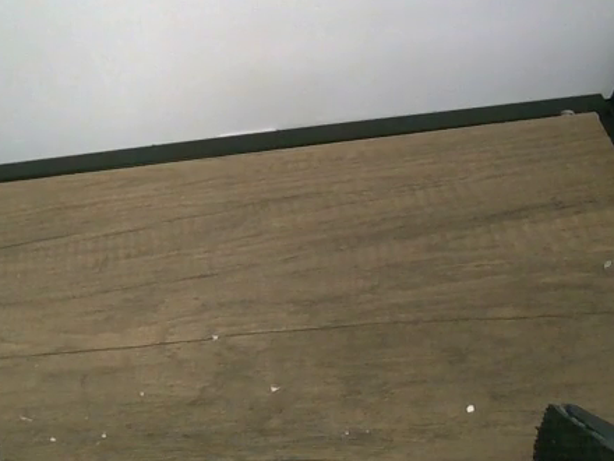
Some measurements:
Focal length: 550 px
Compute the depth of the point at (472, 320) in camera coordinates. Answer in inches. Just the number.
13.8
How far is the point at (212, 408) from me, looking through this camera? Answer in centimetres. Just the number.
32.8
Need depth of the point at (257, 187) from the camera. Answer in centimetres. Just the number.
43.2
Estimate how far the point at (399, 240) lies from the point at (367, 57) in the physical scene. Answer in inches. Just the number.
6.1
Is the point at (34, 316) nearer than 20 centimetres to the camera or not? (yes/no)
no
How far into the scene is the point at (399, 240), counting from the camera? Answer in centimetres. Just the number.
39.0
